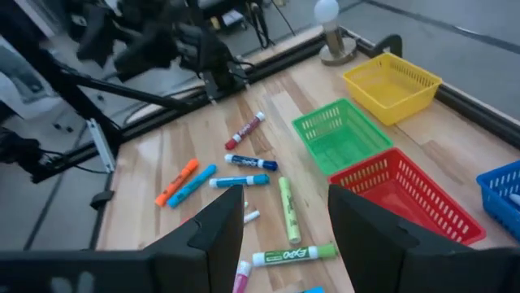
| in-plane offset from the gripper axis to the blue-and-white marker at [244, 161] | 4.3 cm left, 15.5 cm down |
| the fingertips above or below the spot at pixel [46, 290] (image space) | above |
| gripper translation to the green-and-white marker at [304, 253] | 4.9 cm right, 20.6 cm down, 19.1 cm forward |
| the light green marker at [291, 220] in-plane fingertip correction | 3.5 cm right, 18.9 cm down |
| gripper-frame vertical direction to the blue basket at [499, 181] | down |
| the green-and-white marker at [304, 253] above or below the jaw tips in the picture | below |
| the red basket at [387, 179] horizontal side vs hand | right |
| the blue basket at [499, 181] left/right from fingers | 27.9 cm right |
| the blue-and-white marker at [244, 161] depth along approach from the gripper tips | 38.7 cm |
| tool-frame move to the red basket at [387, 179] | 18.4 cm right, 13.2 cm down, 26.7 cm forward |
